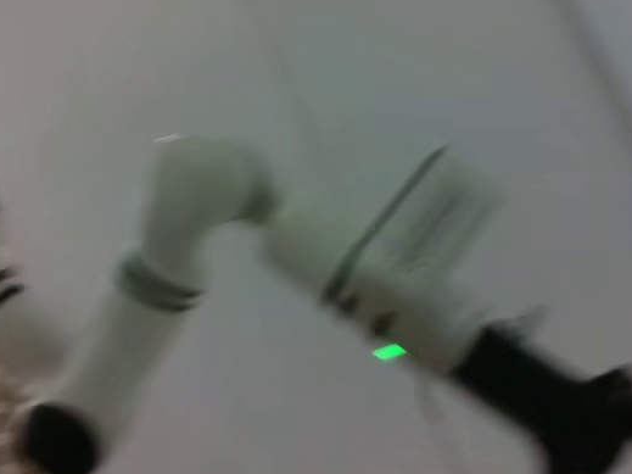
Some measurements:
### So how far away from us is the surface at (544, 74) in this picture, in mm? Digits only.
959

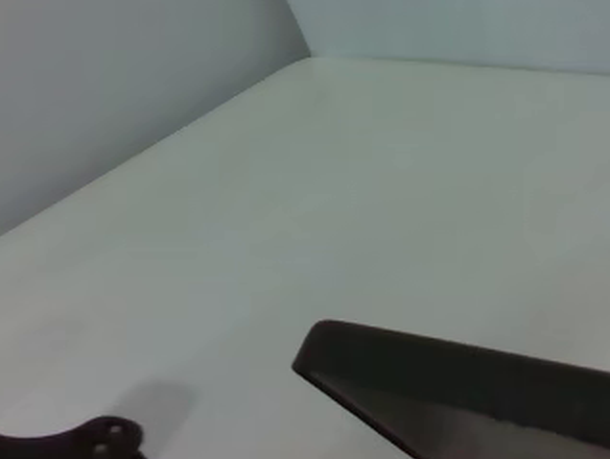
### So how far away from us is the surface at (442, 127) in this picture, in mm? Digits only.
637

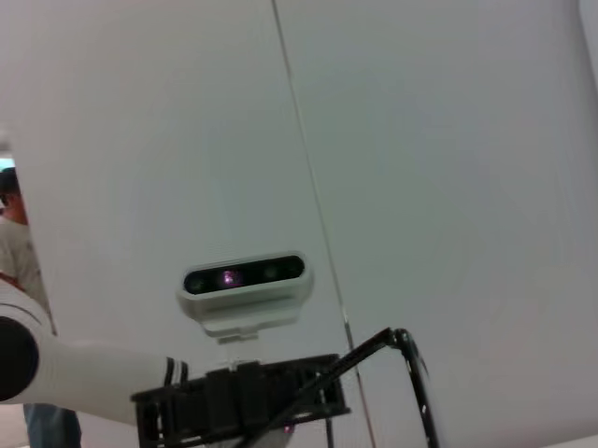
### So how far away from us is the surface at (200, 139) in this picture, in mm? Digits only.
783

